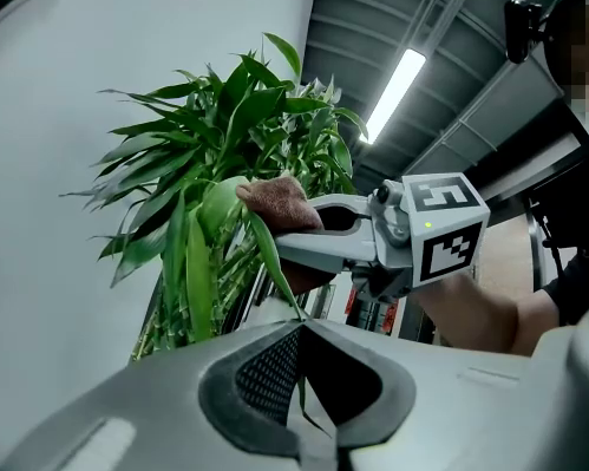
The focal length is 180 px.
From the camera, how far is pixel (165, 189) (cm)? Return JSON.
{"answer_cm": 20.3}
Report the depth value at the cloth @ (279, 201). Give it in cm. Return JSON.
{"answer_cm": 14.3}
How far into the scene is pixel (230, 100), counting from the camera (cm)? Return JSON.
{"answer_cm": 30.3}
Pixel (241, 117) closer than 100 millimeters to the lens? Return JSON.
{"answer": false}
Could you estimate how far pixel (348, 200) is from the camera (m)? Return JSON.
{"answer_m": 0.192}
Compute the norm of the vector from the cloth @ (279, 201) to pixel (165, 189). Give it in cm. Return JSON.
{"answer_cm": 17.1}
